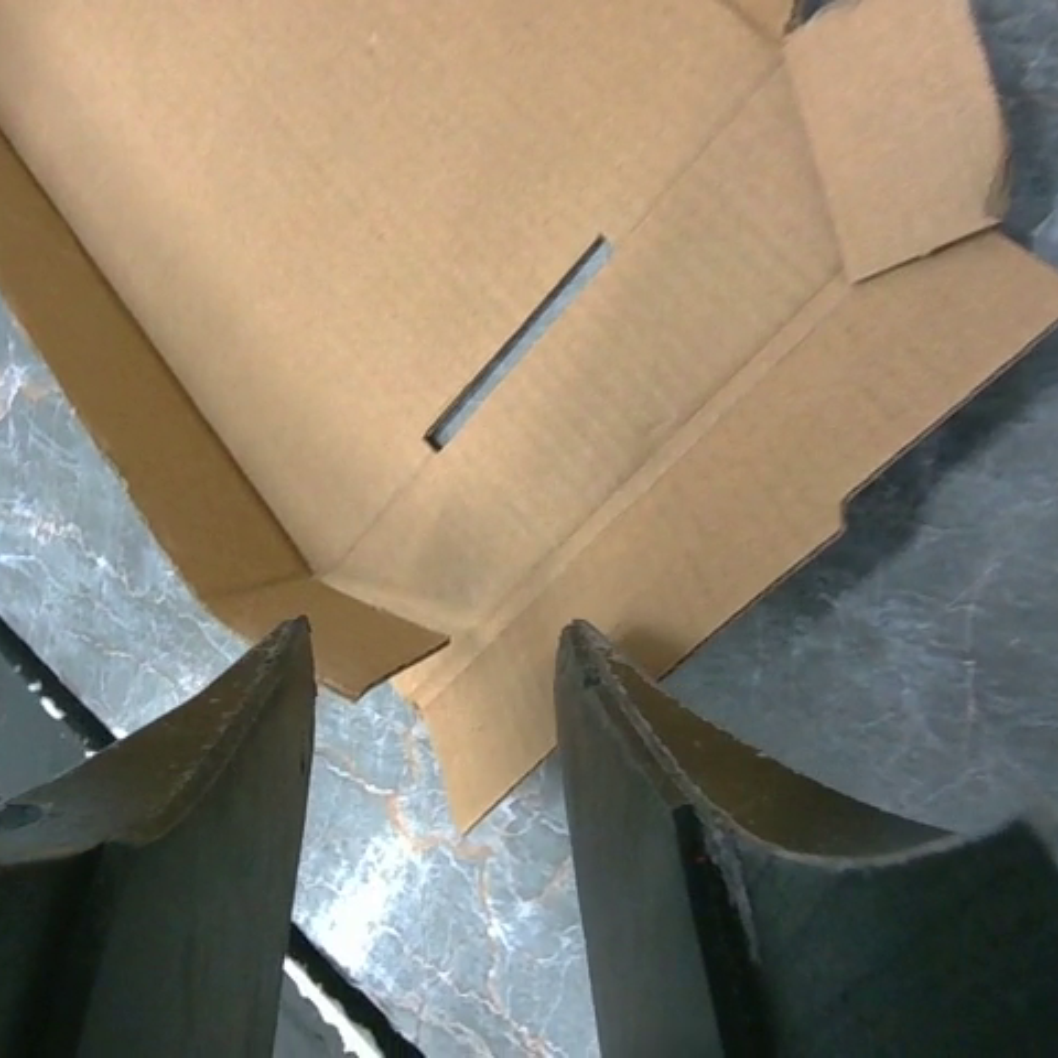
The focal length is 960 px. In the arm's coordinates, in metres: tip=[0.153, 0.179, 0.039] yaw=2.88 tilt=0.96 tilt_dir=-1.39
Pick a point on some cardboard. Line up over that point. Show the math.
Cardboard: at (508, 287)
Going straight down, the gripper lands at: (523, 615)
Offset right in the image: about -0.004 m
Offset up in the image: about 0.060 m
Image right, in the arm's axes = (cos(yaw), sin(yaw)) = (cos(2.88), sin(2.88)) = (-0.966, 0.259)
Image up, in the arm's axes = (-sin(yaw), cos(yaw)) = (-0.259, -0.966)
Move = offset right * image right + offset up * image up = -0.004 * (-0.966, 0.259) + 0.060 * (-0.259, -0.966) = (-0.012, -0.059) m
Target = tip + move = (0.153, 0.179) + (-0.012, -0.059) = (0.141, 0.120) m
Distance to move = sqrt((-0.012)^2 + (-0.059)^2) = 0.060 m
Lined up before moving (within 0.02 m)? 0.060 >= 0.02, so no
